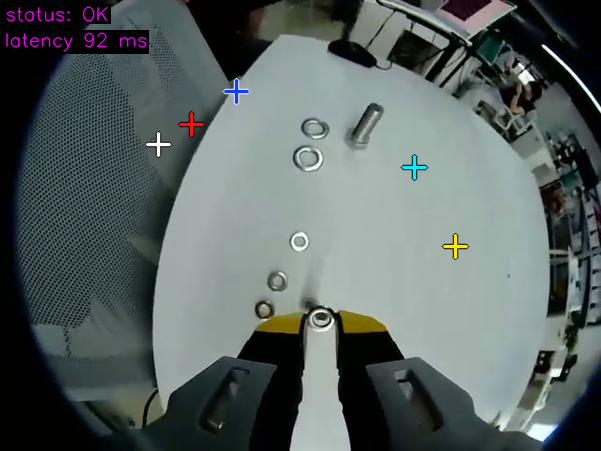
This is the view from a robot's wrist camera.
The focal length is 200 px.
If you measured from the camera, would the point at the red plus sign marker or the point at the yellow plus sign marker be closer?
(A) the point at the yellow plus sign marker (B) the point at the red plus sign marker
B
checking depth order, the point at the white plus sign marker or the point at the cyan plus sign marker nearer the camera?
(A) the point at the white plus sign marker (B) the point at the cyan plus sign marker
A
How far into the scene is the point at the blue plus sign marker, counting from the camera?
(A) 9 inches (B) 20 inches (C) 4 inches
A
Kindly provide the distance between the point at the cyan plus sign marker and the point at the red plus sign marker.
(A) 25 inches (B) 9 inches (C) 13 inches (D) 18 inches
C
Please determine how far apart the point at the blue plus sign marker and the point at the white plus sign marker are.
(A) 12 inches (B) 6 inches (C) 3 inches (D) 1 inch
B
